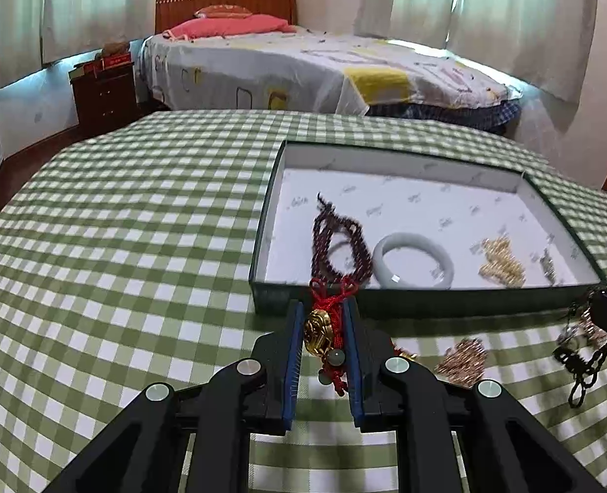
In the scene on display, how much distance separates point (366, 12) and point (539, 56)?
50.05 inches

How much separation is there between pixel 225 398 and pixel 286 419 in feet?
0.05

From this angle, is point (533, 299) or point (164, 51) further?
point (164, 51)

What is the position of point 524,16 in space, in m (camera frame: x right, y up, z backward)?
(1.161, 1.224, -0.913)

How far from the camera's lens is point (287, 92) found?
692 mm

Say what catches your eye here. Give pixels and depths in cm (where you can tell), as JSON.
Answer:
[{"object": "bed", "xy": [320, 67], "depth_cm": 58.9}, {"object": "pale jade bangle", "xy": [413, 259]}, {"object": "nightstand", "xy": [106, 97], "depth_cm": 149.1}]

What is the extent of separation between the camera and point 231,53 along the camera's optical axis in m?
0.83

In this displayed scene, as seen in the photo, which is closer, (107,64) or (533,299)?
(533,299)

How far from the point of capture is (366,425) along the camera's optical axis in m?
0.06

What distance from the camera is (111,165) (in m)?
0.35

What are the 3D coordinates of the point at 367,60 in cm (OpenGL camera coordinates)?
(18.1, 54.3, -74.4)

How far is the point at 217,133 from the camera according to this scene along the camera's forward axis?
41.7 centimetres

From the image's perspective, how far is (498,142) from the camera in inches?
21.48

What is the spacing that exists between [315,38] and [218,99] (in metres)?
0.91

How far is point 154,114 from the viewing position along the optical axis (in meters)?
0.56

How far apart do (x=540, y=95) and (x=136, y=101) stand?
2.56m

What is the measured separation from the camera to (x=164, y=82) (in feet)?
4.57
